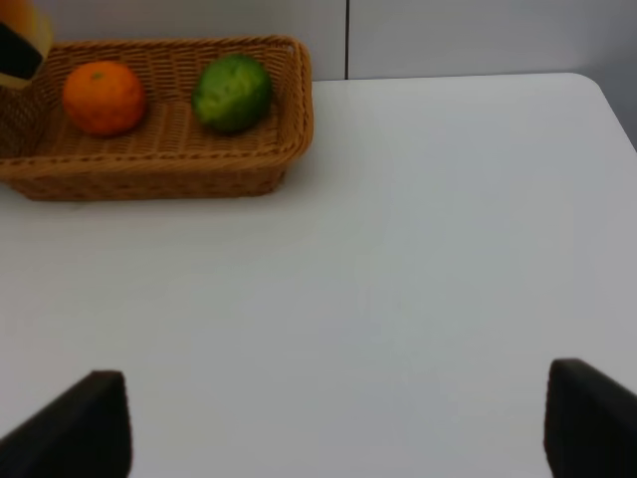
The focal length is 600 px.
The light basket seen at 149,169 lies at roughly 19.0 inches from the camera.
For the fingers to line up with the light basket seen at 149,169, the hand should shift 5.4 inches to the left.
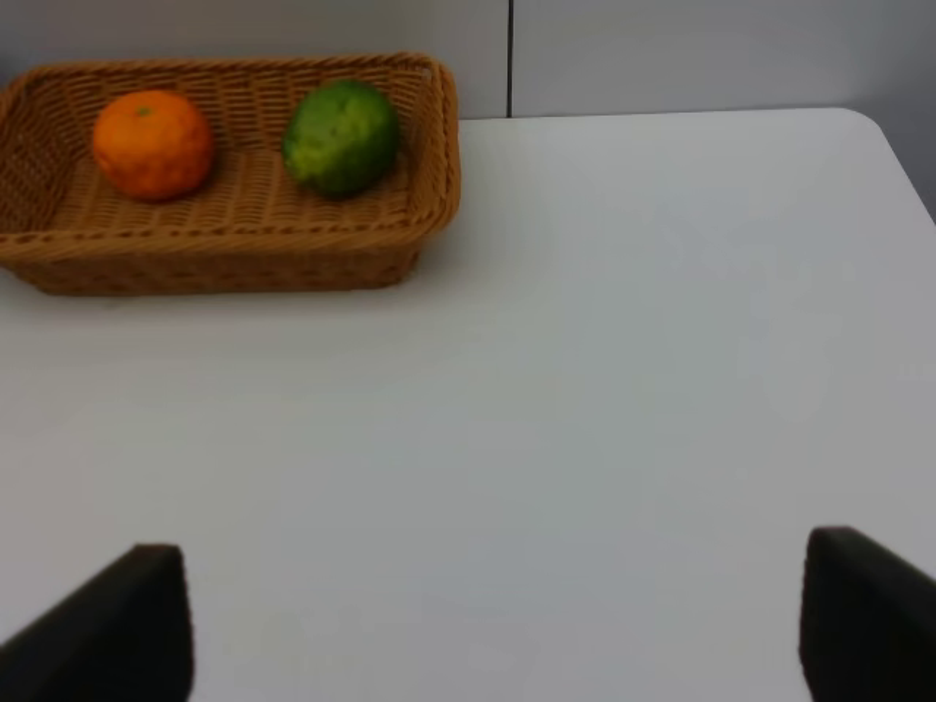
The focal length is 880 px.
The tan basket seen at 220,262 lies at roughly 20.2 inches from the camera.
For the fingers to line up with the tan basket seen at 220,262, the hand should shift 5.7 inches to the left.
